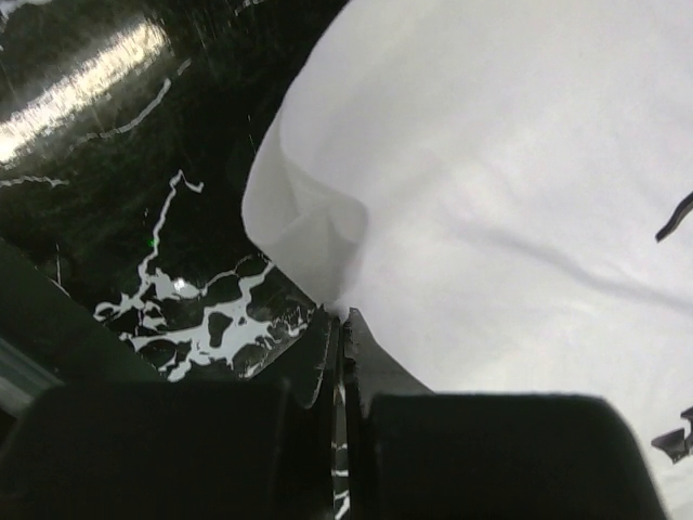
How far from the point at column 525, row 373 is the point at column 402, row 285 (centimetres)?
10.9 centimetres
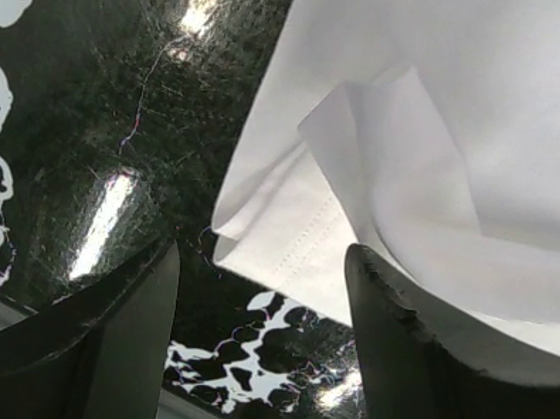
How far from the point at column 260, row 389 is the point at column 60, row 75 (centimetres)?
16.4 centimetres
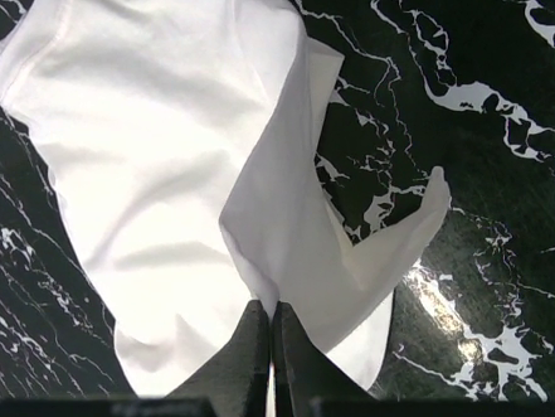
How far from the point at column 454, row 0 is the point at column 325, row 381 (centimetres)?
22.2 centimetres
